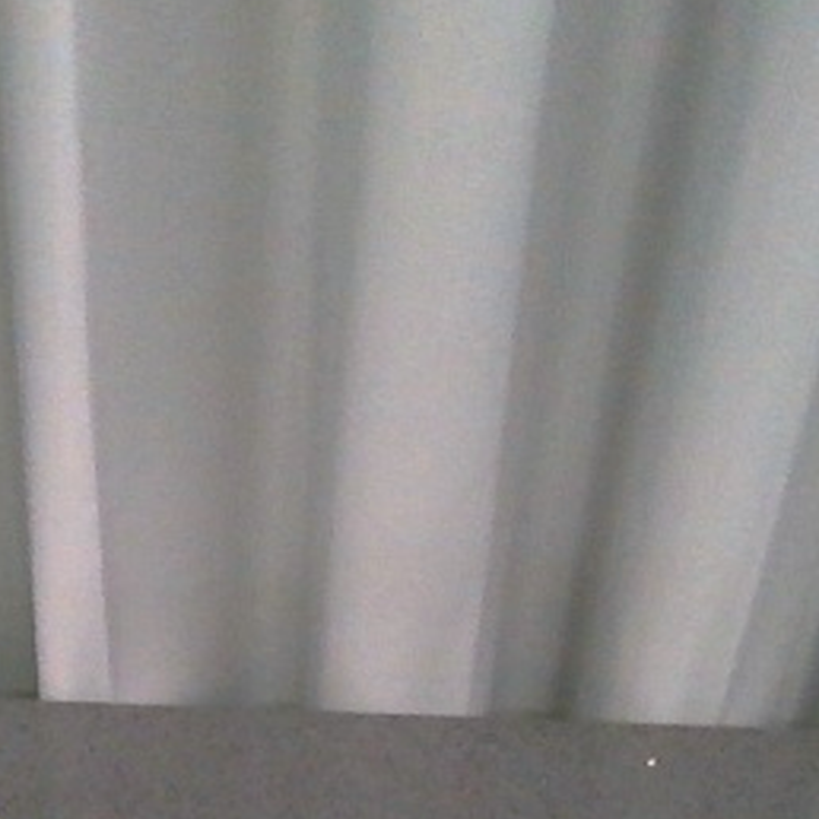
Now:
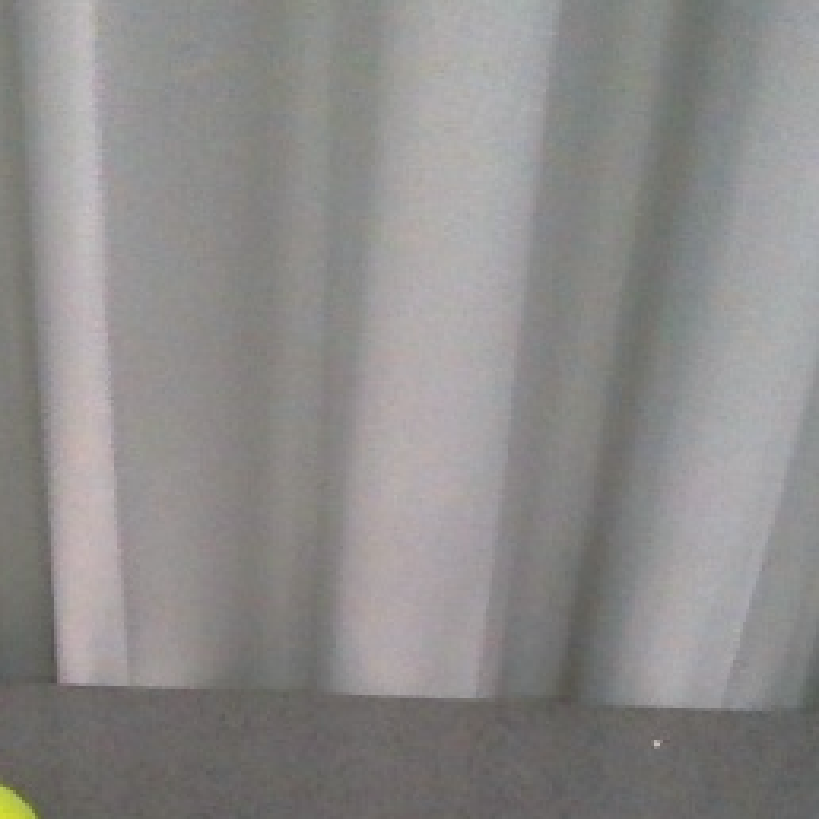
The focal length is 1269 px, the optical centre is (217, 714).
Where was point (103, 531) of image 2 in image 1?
[84, 545]
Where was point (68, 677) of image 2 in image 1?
[49, 694]
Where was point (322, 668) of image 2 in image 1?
[310, 683]
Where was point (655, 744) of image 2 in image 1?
[650, 763]
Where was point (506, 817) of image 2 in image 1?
out of view
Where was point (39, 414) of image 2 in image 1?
[18, 425]
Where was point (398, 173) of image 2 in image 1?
[387, 178]
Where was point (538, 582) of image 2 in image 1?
[530, 596]
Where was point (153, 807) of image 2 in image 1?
out of view
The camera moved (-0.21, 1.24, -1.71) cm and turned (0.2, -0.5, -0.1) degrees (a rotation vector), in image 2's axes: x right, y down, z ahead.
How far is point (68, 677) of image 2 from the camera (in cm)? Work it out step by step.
Same point in image 1: (49, 694)
Lens distortion: small
With the camera's turn undone = (49, 694) rotated by (-0.2, 0.5, 0.1) degrees = (60, 698)
Shift in y = 698 - 677 = 21 px
Pixels from centre = 698 - 714 = -16 px
Depth = (focal length × move down - pixels from centre × move ahead) / shift = (1269 × 1.24 - (-16) × (-1.71)) / 21 = (1573.56 - 27.36) / 21 = 1546.2 / 21 = 73.6 cm
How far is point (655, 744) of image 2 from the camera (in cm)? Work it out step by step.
Same point in image 1: (650, 763)
Lens distortion: small
With the camera's turn undone = (650, 763) rotated by (-0.2, 0.5, 0.1) degrees = (662, 768)
Shift in y = 768 - 744 = 24 px
Pixels from centre = 768 - 714 = 54 px
Depth = (focal length × move down - pixels from centre × move ahead) / shift = (1269 × 1.24 - 54 × (-1.71)) / 24 = (1573.56 - (-92.34)) / 24 = 1665.9 / 24 = 69.4 cm
